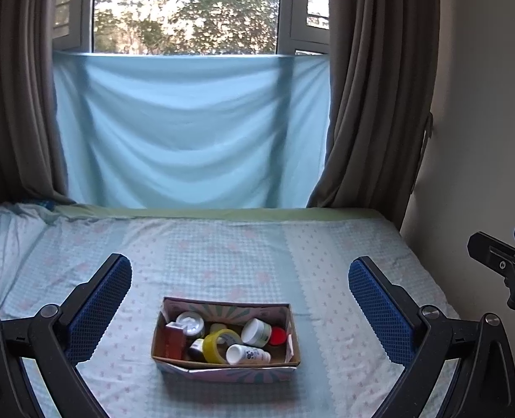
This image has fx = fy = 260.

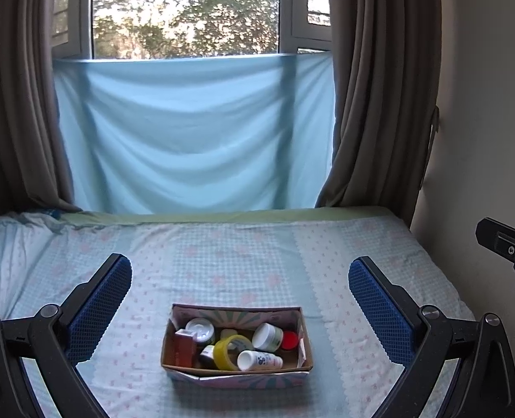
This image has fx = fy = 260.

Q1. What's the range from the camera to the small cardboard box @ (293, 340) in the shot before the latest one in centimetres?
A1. 53 cm

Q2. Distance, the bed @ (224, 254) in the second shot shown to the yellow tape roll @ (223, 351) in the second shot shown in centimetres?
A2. 40 cm

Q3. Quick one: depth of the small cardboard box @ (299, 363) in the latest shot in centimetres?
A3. 52 cm

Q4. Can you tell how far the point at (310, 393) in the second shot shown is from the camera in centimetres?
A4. 47 cm

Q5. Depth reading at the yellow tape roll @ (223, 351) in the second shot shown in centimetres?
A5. 49 cm

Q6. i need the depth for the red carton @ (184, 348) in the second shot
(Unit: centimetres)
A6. 50 cm

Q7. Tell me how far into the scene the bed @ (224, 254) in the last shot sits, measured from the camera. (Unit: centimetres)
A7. 86 cm

